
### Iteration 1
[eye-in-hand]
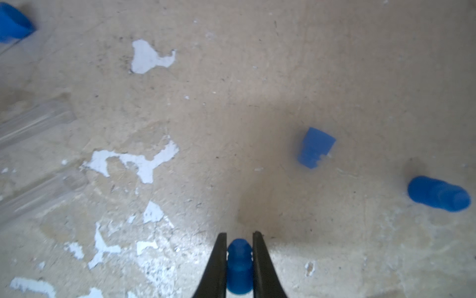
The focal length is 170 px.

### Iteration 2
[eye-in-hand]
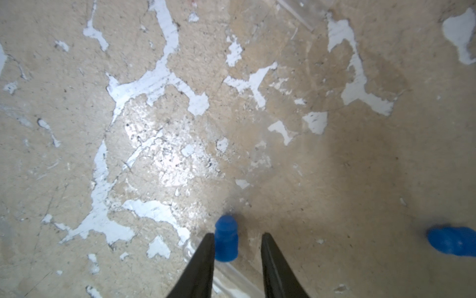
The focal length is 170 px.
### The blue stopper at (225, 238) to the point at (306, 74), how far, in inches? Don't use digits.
Four inches.

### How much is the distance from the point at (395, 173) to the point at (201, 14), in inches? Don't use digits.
Six inches.


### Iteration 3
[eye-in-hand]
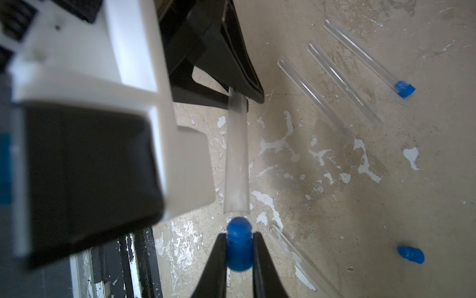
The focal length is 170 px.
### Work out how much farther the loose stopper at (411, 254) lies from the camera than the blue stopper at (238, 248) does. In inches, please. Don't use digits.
Five inches.


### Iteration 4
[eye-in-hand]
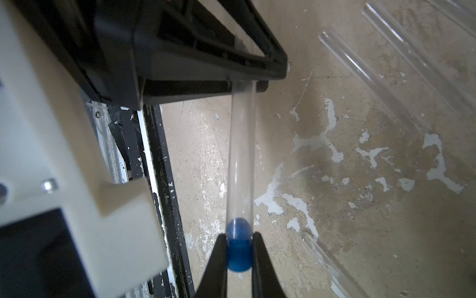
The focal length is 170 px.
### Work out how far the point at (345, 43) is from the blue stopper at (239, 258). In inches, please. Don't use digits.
Nine inches.

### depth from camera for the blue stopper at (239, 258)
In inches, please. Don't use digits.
Three inches.

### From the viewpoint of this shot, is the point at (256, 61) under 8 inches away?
Yes.


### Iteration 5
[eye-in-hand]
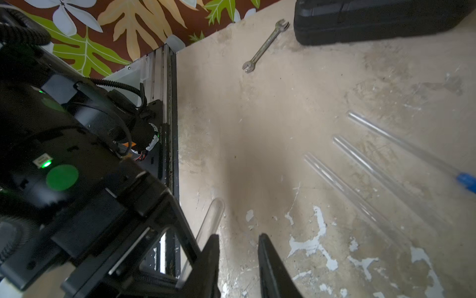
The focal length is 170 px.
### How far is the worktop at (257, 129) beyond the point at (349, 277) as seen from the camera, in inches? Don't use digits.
Four inches.

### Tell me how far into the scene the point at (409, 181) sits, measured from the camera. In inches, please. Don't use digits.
Eight inches.


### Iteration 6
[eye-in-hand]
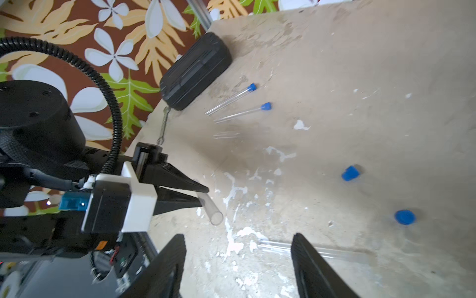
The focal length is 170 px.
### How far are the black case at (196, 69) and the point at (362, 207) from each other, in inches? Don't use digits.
Nineteen inches.

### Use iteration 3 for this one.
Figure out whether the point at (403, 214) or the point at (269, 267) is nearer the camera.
The point at (269, 267).

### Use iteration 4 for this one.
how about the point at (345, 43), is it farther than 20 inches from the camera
No.

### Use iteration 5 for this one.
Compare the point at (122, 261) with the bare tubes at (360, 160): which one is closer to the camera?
The point at (122, 261).

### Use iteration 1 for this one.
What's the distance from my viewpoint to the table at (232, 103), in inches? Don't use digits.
Four inches.

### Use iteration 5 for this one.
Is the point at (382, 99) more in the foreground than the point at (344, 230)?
No.

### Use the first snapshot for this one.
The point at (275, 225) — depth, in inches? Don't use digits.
Four inches.

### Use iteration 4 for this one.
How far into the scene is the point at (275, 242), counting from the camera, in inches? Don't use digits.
Eight inches.

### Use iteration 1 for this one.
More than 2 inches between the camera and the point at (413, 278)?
Yes.

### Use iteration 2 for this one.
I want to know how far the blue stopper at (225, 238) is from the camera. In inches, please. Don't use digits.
Four inches.

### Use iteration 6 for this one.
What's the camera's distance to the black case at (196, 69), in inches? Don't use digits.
Nineteen inches.

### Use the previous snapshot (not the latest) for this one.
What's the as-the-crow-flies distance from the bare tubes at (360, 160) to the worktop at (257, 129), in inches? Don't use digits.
Six inches.

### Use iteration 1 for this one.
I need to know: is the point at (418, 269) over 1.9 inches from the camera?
Yes.

